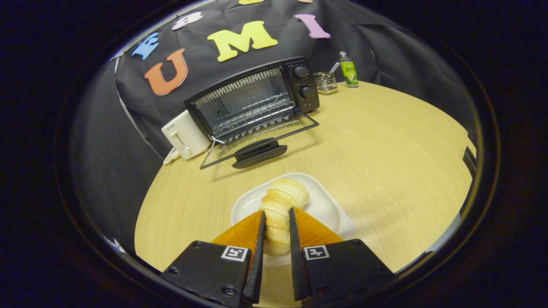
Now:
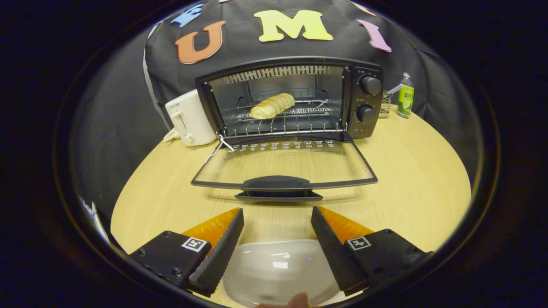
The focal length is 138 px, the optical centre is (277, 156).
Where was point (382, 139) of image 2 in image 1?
[335, 107]
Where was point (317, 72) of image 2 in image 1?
[266, 75]
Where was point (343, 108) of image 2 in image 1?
[290, 93]
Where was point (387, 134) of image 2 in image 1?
[340, 103]
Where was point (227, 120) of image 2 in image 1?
[213, 129]
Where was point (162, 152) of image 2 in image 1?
[166, 173]
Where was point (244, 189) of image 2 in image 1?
[235, 155]
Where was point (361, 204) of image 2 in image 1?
[322, 147]
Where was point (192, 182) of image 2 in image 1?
[201, 167]
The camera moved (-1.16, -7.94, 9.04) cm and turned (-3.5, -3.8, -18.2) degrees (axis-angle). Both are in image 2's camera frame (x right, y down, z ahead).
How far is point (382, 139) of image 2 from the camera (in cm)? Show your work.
Same point in image 1: (335, 107)
Lens distortion: too large to triangulate
Depth by eye ≈ 25.2 cm
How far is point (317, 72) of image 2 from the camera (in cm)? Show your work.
Same point in image 1: (266, 75)
Lens distortion: too large to triangulate
Depth by eye ≈ 18.4 cm
